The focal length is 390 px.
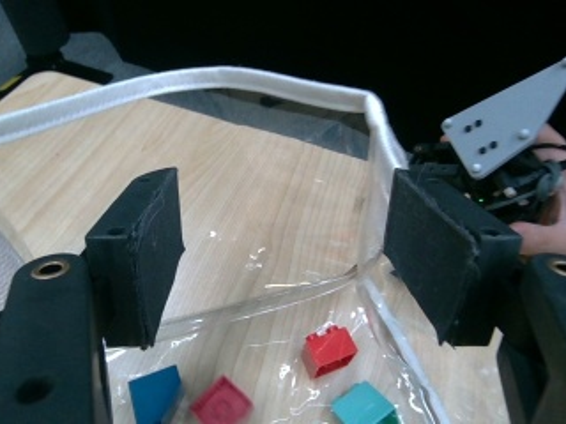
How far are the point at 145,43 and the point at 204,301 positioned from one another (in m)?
1.215

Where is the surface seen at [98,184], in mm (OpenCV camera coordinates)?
(-182, -27, 368)

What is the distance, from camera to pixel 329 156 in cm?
42.4

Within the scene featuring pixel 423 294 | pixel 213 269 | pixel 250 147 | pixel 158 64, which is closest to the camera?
pixel 423 294

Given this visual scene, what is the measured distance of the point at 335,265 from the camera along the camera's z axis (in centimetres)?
34.3

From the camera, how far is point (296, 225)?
36.4 centimetres

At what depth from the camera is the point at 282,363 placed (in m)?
0.286

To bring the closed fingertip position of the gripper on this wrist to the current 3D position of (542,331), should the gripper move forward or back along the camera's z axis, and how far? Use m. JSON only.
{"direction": "back", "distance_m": 0.043}

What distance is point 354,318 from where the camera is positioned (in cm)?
31.4

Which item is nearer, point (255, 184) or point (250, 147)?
point (255, 184)

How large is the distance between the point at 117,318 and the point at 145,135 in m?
0.371

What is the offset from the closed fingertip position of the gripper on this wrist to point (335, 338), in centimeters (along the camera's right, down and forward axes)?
(3.7, 9.2, 16.1)

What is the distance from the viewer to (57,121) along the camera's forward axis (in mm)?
159

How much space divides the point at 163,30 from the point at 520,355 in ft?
4.397

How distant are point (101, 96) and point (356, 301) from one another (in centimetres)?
24.4

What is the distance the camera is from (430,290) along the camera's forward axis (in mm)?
94

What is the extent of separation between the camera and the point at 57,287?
6.5 centimetres

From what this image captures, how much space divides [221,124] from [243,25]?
75.5 centimetres

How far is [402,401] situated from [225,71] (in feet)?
0.830

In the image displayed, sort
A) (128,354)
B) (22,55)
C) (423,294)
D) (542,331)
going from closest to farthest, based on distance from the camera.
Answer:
(542,331), (423,294), (128,354), (22,55)

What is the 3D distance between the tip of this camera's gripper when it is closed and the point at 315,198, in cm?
28.1

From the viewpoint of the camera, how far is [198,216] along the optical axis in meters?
0.359

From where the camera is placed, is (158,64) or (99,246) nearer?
(99,246)

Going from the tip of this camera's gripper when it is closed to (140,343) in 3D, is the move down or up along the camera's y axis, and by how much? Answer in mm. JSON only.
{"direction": "down", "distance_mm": 33}

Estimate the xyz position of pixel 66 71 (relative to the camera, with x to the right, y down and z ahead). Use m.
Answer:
(-0.811, -0.527, 1.386)

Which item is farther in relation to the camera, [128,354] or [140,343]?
[128,354]

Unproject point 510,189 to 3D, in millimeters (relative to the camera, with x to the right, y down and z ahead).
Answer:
(148, -14, 258)
